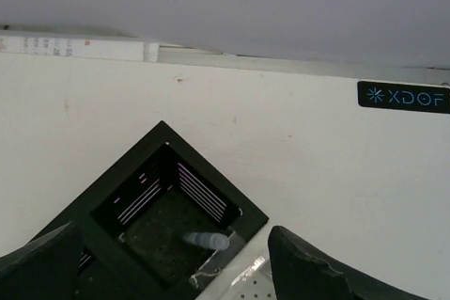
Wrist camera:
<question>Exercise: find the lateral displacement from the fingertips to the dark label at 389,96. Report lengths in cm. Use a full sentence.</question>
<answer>The side offset from the fingertips to the dark label at 389,96 works out to 23.7 cm to the right.</answer>
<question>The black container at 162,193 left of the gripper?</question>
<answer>yes</answer>
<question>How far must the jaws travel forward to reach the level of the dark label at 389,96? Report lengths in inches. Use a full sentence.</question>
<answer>Only counting the approach direction, the dark label at 389,96 is forward of the fingertip plane by 10.9 in.</answer>
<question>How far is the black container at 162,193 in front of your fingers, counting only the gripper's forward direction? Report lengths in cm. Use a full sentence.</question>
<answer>Measured along the approach axis, the fingertips are short of the black container at 162,193 by 14.6 cm.</answer>
